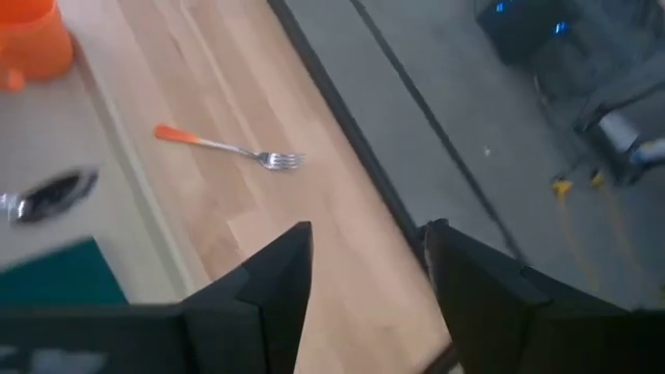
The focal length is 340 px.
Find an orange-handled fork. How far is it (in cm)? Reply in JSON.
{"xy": [230, 149], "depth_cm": 47.8}
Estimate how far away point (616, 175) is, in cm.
276.9
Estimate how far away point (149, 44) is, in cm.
48.7
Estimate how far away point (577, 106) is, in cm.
288.4
